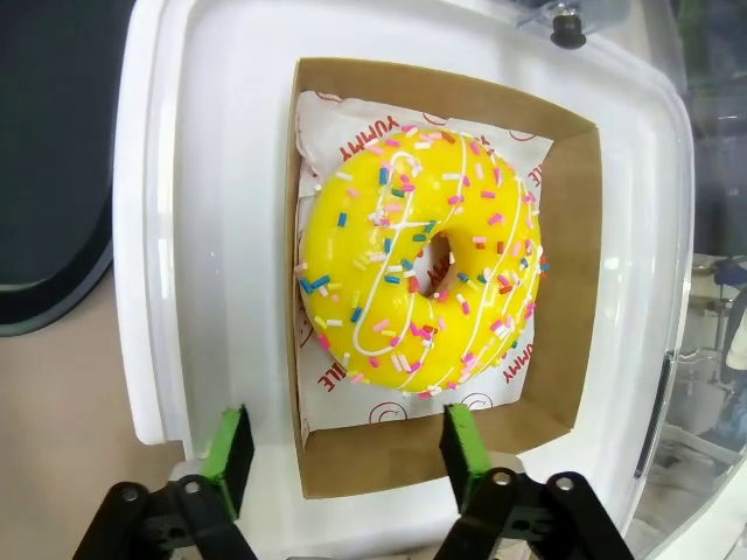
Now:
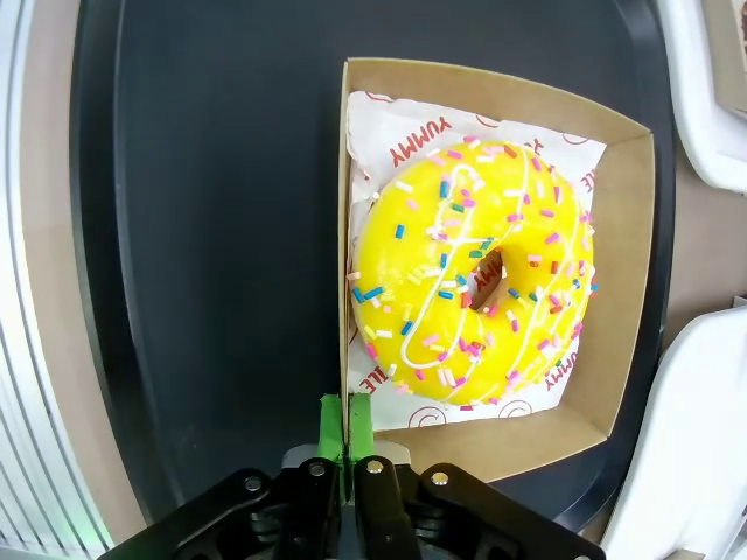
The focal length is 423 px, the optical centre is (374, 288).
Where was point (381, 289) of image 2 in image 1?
moved
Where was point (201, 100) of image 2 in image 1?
out of view
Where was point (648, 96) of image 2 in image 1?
out of view
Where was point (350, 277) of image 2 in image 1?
moved
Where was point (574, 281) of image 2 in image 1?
moved
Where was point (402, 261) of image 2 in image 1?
moved
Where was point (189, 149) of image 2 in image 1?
out of view
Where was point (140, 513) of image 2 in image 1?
out of view
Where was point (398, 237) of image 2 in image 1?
moved
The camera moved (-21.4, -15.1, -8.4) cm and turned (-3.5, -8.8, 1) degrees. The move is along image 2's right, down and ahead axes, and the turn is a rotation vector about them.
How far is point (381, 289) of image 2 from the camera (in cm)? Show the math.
Same point in image 1: it moved, so can't triangulate
Depth ≈ 12.3 cm
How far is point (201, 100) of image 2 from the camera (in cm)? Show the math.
Same point in image 1: out of view, so can't triangulate
Depth ≈ 13.7 cm
